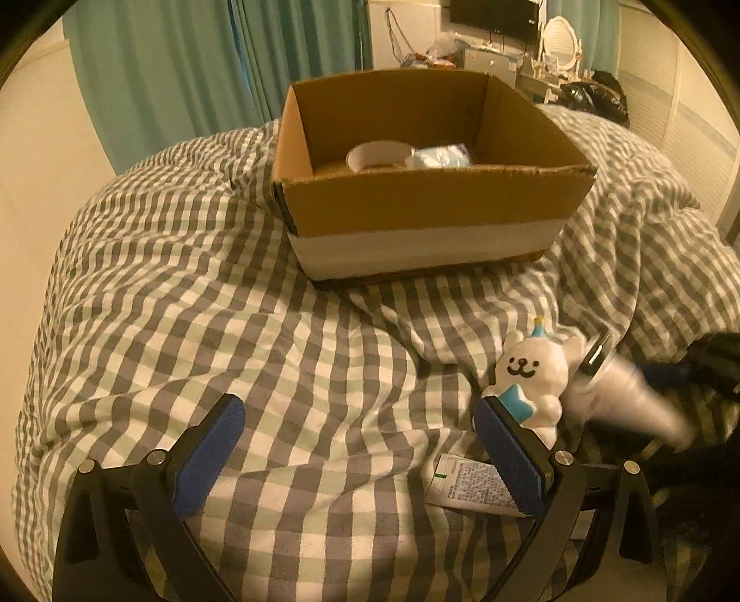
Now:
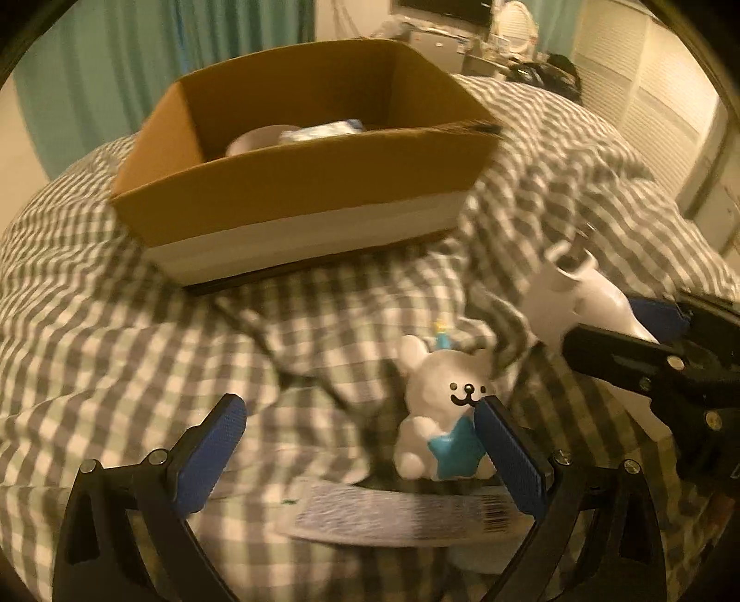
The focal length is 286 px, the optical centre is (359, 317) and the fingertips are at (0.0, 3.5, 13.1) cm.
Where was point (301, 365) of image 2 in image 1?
[443, 356]
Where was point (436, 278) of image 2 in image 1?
[538, 290]
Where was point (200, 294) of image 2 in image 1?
[325, 290]
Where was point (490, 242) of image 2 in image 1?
[575, 263]
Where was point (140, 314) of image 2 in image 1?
[277, 302]
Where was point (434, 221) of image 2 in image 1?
[534, 243]
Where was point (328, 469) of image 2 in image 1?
[469, 447]
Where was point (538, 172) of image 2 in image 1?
[611, 204]
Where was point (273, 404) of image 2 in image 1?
[415, 390]
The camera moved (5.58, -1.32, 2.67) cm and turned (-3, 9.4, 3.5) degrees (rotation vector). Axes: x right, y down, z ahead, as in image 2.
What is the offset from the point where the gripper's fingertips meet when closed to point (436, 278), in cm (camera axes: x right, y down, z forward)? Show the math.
Same point in image 1: (538, 290)
Lens distortion: too large to triangulate
Depth ≈ 19.0 cm
Right of the camera ≈ 5.3 cm
Down from the camera ≈ -2.7 cm
Offset = (right, down, depth) − fingertips = (5.3, -2.7, 19.0) − (0.0, 3.5, 13.1) = (5.3, -6.2, 5.9) cm
Between the fingers? no
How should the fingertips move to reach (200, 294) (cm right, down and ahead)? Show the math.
Same point in image 1: (325, 290)
Lens distortion: too large to triangulate
Depth ≈ 18.0 cm
Right of the camera ≈ -11.3 cm
Down from the camera ≈ -1.6 cm
Offset = (right, down, depth) − fingertips = (-11.3, -1.6, 18.0) − (0.0, 3.5, 13.1) = (-11.3, -5.1, 4.9) cm
Between the fingers? no
